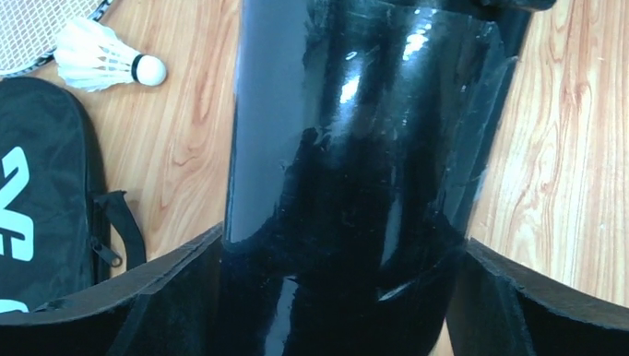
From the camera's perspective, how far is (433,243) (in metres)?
0.084

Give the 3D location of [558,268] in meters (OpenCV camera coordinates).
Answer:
(0.156, 0.058, 0.244)

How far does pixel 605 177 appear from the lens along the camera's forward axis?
246 mm

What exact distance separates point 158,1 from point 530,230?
1.323ft

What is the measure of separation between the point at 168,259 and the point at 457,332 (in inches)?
3.61

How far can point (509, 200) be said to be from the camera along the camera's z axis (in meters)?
0.263

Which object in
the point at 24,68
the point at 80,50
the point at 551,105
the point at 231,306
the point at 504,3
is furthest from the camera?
the point at 24,68

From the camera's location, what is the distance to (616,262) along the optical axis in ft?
0.766

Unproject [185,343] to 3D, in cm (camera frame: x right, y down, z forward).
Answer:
(-3.4, 4.4, 10.7)

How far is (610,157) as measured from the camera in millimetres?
247

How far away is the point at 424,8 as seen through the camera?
6.6 cm

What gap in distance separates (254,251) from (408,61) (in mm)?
51

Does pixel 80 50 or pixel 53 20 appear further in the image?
pixel 53 20

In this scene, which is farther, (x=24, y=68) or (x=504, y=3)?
(x=24, y=68)

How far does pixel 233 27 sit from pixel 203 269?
30.8 centimetres

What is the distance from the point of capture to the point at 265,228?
3.41 inches

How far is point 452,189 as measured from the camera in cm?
8.1

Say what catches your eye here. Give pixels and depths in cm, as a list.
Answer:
- dark tube [356,190]: 7.7 cm
